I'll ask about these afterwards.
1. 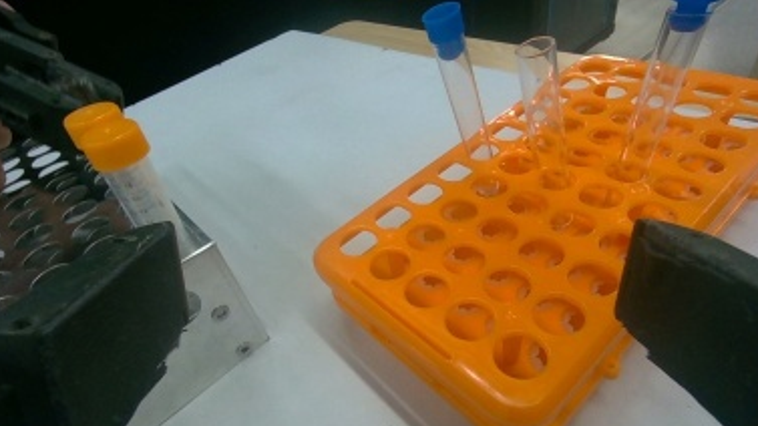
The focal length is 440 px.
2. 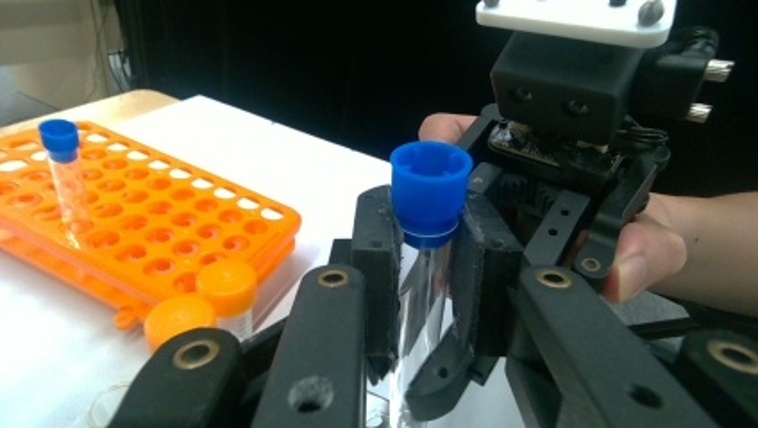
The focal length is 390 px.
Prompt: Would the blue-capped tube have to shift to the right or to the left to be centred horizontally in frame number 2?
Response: Right.

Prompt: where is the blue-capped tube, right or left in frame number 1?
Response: Right.

